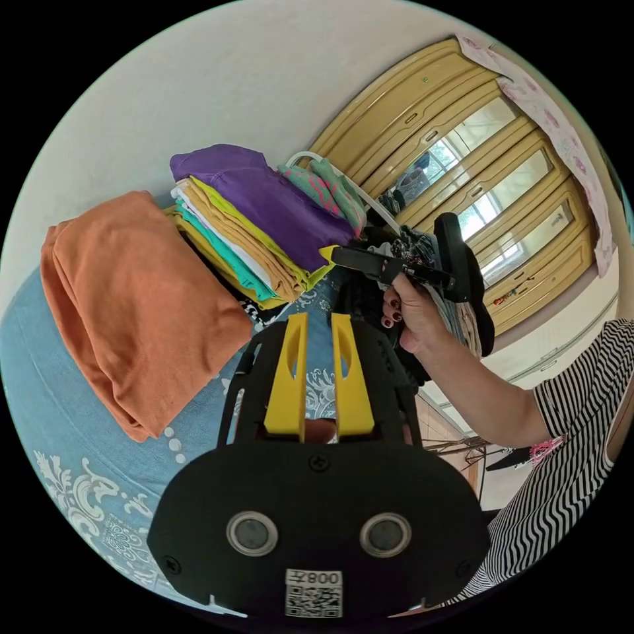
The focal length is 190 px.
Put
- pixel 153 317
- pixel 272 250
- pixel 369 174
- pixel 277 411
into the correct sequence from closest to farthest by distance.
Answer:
pixel 277 411 < pixel 153 317 < pixel 272 250 < pixel 369 174

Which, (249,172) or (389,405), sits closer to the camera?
(389,405)

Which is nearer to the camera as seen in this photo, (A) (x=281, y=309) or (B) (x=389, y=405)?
(B) (x=389, y=405)

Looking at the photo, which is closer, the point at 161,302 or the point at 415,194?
the point at 161,302

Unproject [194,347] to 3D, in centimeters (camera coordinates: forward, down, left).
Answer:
(20.5, 3.1, 16.0)

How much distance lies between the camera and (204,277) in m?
0.251

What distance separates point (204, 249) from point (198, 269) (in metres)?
0.121

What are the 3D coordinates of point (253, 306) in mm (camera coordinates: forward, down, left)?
(381, -35, 141)

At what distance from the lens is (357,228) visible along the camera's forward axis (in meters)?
0.565

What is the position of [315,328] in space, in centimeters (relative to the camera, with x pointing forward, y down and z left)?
(47.4, 1.5, 1.0)

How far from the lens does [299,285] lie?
0.961 feet

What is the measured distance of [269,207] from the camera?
0.919ft

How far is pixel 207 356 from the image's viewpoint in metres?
0.219

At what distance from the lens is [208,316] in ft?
0.760

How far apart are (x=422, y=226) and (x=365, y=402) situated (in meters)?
1.232

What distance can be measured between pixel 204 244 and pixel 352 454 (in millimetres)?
424

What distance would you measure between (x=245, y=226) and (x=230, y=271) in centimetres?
11.0

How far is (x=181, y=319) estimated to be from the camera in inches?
7.83

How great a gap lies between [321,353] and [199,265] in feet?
1.062

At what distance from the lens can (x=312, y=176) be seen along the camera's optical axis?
0.501 m

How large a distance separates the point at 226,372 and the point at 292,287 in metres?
0.184

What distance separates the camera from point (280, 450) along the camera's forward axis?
0.049 m

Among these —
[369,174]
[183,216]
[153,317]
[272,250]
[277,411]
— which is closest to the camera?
[277,411]
